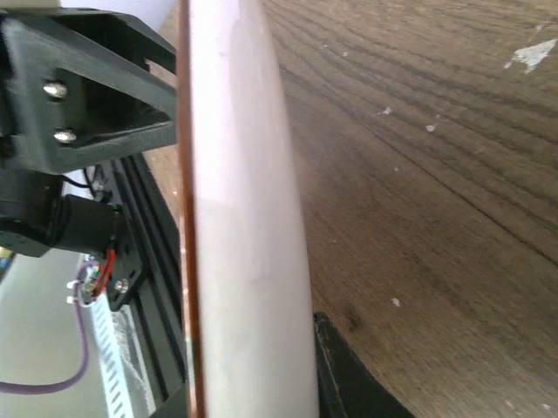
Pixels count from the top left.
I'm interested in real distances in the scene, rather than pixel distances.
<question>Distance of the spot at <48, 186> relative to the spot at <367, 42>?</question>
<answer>32.1 centimeters.</answer>
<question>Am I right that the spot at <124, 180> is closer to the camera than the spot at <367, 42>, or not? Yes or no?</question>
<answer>No.</answer>
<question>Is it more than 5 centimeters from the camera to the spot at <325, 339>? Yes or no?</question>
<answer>Yes.</answer>
